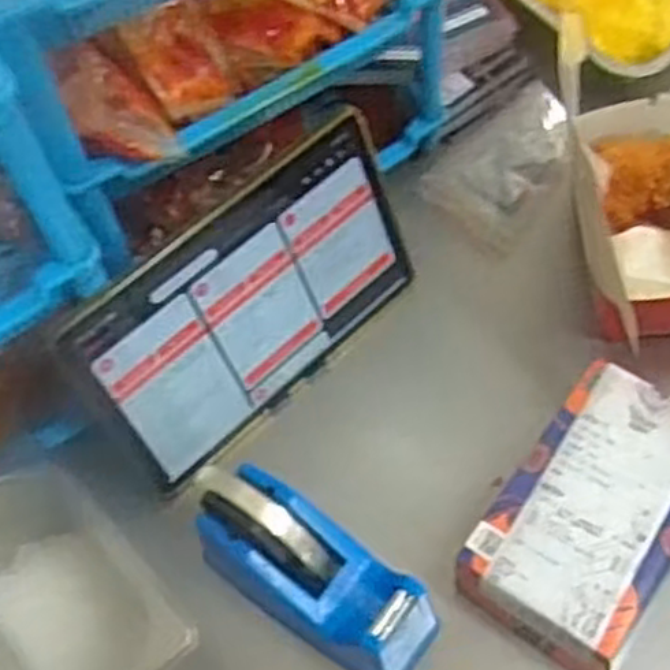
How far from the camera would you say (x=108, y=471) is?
68.4cm

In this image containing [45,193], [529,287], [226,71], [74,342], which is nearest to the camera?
[45,193]

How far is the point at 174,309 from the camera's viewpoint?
0.657m

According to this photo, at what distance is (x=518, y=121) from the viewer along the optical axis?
0.851m

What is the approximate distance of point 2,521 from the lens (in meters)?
0.677

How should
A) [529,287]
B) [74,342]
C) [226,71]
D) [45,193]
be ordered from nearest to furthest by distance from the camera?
[45,193], [74,342], [226,71], [529,287]

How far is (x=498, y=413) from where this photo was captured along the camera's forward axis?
749 millimetres

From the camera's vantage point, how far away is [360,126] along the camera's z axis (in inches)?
27.02

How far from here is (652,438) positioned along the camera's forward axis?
64.7cm

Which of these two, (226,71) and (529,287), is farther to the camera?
(529,287)

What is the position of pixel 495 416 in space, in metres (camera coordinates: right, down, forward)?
(0.121, 0.061, 0.750)

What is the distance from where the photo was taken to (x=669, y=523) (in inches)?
24.39

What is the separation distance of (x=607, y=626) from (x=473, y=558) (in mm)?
89

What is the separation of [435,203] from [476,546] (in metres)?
0.309

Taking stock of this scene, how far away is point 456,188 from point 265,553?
35.4cm

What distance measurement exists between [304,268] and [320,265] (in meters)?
0.015

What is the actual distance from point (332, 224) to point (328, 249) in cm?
1.9

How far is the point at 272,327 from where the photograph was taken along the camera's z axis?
2.347ft

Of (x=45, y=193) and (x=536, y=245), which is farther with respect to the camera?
(x=536, y=245)

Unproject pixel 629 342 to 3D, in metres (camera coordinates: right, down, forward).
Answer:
(0.195, 0.005, 0.655)

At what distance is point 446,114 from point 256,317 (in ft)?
0.868

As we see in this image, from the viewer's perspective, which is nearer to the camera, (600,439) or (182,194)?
(600,439)

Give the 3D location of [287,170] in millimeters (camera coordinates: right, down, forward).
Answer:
(-31, -109, 671)
